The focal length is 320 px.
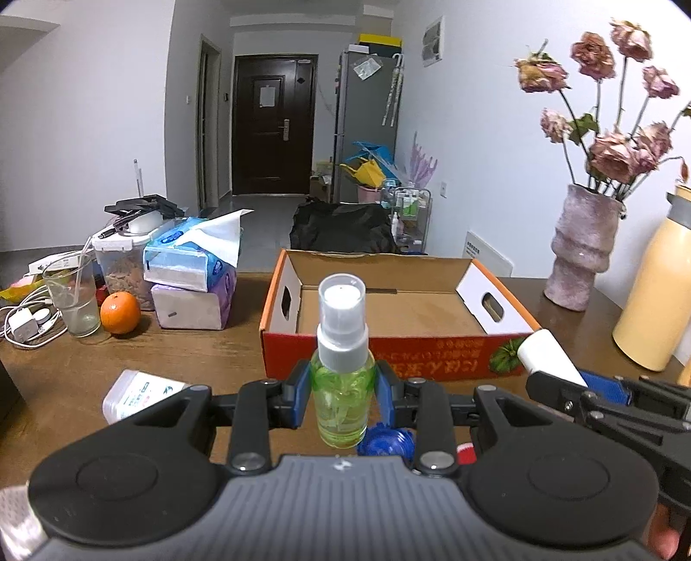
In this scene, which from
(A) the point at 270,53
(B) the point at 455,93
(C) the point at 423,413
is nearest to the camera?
(C) the point at 423,413

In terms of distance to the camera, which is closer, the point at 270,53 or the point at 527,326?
the point at 527,326

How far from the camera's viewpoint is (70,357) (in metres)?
0.32

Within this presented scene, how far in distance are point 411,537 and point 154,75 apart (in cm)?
290.5

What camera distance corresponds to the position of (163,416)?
0.08m

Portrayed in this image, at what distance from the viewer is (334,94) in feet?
12.99

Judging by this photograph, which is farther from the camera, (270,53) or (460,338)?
(270,53)

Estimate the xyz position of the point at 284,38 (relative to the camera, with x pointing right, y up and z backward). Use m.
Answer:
(-0.828, 3.463, -3.443)

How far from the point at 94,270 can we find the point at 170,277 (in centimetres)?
19.0

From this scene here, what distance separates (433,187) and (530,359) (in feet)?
6.42

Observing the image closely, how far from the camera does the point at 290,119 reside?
160.47 inches

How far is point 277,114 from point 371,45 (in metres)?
2.02

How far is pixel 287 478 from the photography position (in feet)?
0.18

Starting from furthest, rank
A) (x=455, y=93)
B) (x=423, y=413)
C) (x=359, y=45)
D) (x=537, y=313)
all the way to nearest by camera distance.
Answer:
(x=359, y=45) → (x=455, y=93) → (x=537, y=313) → (x=423, y=413)

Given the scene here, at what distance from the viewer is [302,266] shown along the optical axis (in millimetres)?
525

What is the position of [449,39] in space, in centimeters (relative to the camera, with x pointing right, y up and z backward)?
(65.1, 153.0, -147.5)

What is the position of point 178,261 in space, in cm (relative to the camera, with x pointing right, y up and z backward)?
(-21.1, 3.3, -37.3)

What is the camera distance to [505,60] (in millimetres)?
1014

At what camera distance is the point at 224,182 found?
4130 millimetres

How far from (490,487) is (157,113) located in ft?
9.31

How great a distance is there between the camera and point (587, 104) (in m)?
0.65

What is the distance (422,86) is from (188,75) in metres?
2.14
